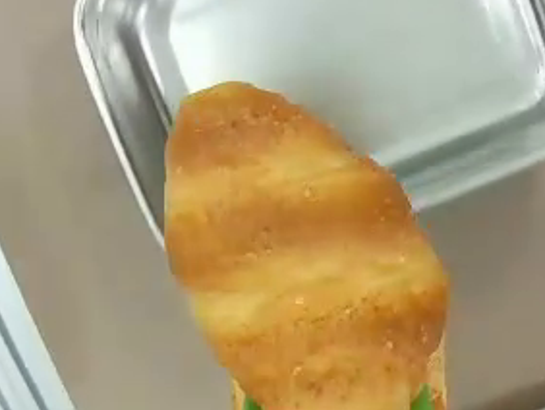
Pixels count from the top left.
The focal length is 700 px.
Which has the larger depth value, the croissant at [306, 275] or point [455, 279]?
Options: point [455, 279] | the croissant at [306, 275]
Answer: point [455, 279]
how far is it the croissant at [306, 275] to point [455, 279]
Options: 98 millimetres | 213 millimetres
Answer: 213 millimetres
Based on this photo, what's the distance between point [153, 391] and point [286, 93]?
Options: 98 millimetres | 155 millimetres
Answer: 155 millimetres
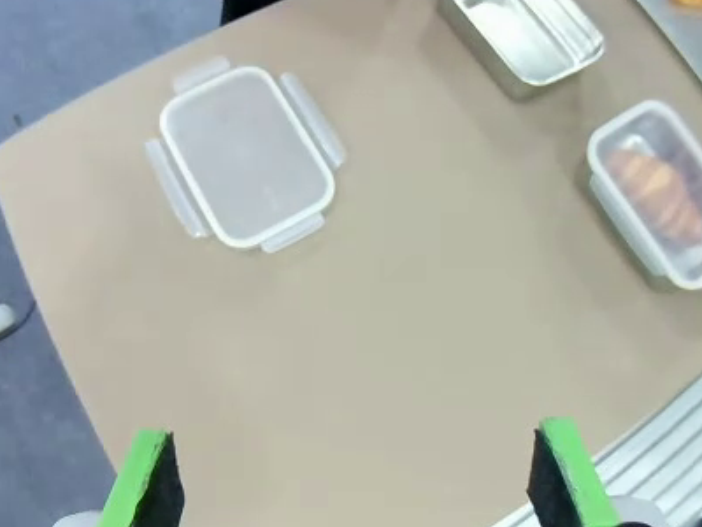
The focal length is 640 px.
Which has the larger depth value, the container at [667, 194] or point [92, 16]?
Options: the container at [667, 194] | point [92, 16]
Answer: point [92, 16]
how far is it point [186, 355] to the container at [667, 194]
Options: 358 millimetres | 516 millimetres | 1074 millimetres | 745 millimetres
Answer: 516 millimetres
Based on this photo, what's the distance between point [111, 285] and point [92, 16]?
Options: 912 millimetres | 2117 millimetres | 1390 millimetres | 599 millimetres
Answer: 1390 millimetres
